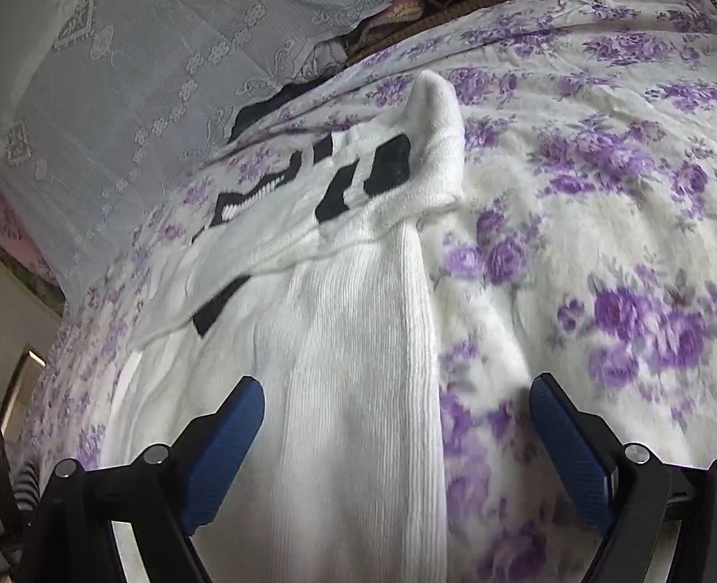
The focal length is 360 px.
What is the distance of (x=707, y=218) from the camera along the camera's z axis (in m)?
0.09

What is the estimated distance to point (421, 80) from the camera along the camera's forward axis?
0.781 feet

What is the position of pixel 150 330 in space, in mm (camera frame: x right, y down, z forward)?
(-211, 40, 321)

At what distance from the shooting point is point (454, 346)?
12.8 cm

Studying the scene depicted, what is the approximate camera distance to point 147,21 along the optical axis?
0.50m

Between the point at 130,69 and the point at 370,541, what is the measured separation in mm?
913

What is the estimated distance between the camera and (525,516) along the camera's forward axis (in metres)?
0.08

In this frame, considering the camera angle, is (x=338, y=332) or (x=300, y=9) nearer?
(x=338, y=332)

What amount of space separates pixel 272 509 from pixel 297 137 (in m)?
0.40

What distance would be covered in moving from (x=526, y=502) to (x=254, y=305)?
0.19 m

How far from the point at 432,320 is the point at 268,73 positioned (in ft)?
2.24

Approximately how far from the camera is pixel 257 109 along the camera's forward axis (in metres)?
0.67

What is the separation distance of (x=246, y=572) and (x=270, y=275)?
182mm

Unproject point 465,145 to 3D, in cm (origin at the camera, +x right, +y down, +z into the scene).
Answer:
(6.7, -9.4, 21.2)

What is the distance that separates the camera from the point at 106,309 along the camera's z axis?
0.52 metres

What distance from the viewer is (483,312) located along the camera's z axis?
0.13 meters

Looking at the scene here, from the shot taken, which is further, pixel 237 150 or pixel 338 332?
pixel 237 150

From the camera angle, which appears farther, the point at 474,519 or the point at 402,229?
the point at 402,229

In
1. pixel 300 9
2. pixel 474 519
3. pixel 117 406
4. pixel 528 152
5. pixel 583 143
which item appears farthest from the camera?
pixel 300 9

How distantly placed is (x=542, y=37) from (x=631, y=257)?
25.1cm

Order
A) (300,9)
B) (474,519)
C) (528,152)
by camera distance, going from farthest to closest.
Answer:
1. (300,9)
2. (528,152)
3. (474,519)

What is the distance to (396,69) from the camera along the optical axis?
333 mm

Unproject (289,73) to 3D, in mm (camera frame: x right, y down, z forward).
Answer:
(-145, -419, 603)
